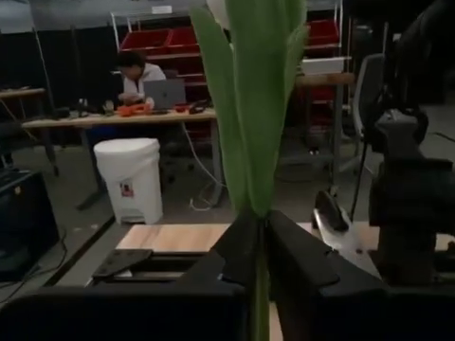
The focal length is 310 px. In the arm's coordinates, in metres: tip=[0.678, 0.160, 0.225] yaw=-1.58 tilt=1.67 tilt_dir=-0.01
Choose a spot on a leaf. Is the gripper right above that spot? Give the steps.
Leaf: at (217, 55)
Going straight down, the gripper lands at: (265, 226)
Offset right in the picture ≈ -0.012 m
Offset up in the picture ≈ 0.005 m
Picture right, in the arm's axes = (cos(yaw), sin(yaw)) = (cos(-1.58), sin(-1.58)) = (-0.009, -1.000)
Picture up, in the arm's axes = (-sin(yaw), cos(yaw)) = (1.000, -0.009)
Move = offset right × picture right + offset up × picture up = -0.012 × (-0.009, -1.000) + 0.005 × (1.000, -0.009) = (0.005, 0.012) m
New position = tip + move = (0.678, 0.160) + (0.005, 0.012) = (0.683, 0.172) m
Distance to move = √(0.005² + 0.012²) = 0.013 m
Lined up (within 0.02 m)? 0.013 < 0.02, so yes
